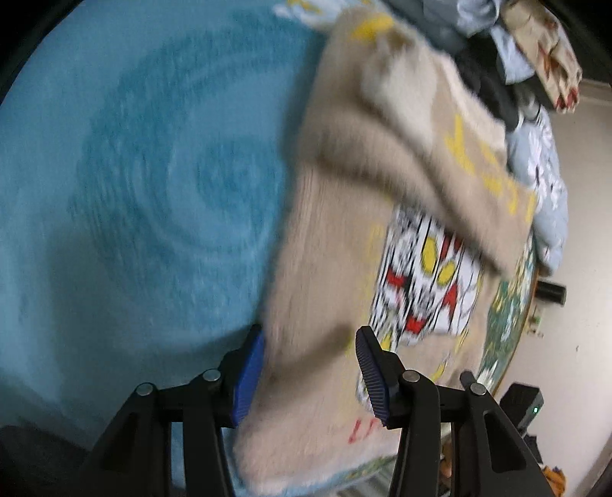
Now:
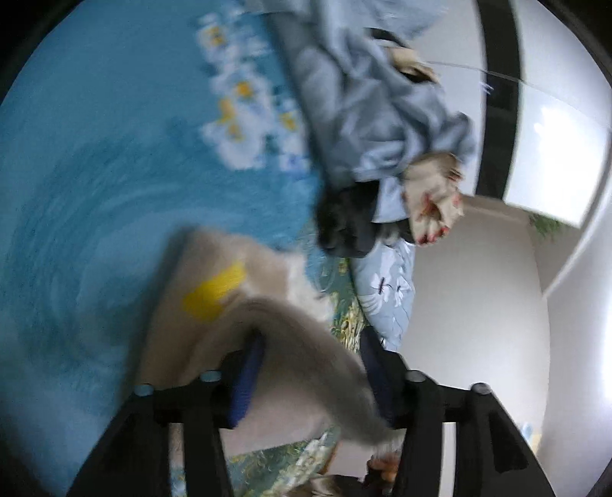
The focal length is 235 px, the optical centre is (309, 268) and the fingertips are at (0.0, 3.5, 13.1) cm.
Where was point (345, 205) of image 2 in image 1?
[470, 64]
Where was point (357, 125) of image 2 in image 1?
out of view
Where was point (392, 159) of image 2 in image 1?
[485, 5]
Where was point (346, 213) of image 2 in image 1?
[476, 72]
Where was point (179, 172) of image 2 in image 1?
[267, 42]
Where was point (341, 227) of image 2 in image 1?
[477, 89]
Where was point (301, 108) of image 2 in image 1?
out of view
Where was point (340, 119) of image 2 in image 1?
out of view
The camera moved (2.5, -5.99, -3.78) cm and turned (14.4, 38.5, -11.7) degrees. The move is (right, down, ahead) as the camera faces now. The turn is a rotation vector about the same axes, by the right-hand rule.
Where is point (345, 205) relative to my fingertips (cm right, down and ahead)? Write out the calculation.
Same point in image 1: (470, 64)
Lens distortion: too large to triangulate
Estimated depth ~ 32.0 cm
Right of the camera ~ 5.1 cm
Down from the camera ~ -8.9 cm
From the fingertips = (right, down, depth) - fingertips = (5.1, -8.9, 32.0) - (0.0, 3.5, 13.1) = (5.1, -12.4, 18.9) cm
Between the fingers? no
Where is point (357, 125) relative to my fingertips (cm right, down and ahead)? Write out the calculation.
Same point in image 1: out of view, so can't triangulate
Estimated depth ~ 25.2 cm
Right of the camera ~ 6.1 cm
Down from the camera ~ -18.1 cm
From the fingertips = (right, down, depth) - fingertips = (6.1, -18.1, 25.2) - (0.0, 3.5, 13.1) = (6.1, -21.6, 12.1) cm
Between the fingers? no
